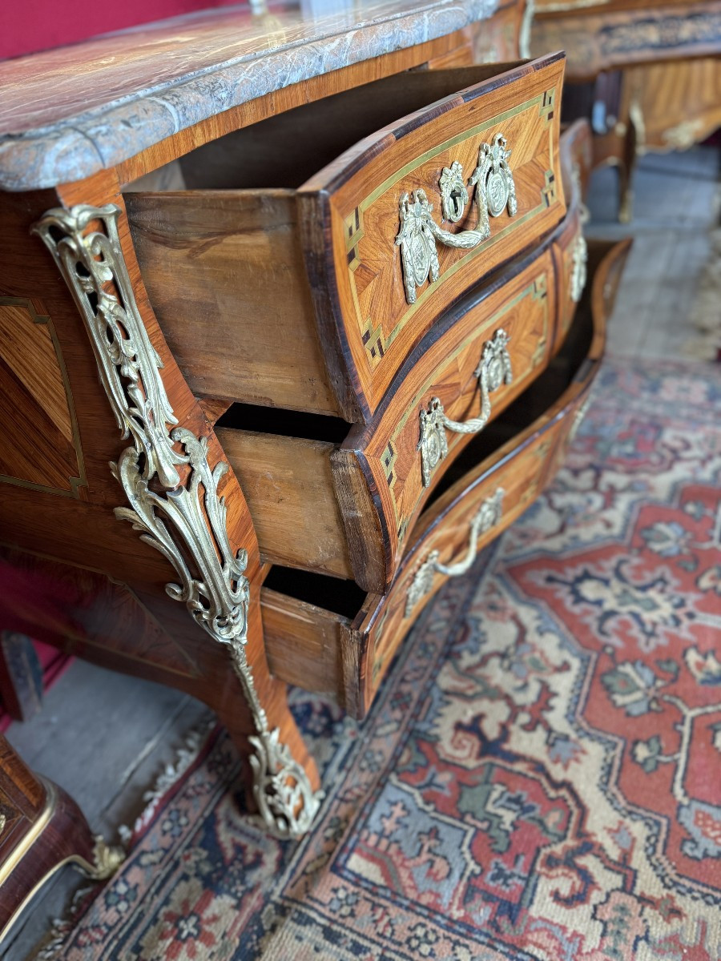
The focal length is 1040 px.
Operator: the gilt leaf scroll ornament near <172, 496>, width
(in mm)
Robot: 120 millimeters
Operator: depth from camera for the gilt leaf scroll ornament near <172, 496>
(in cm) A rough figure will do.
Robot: 109 centimeters
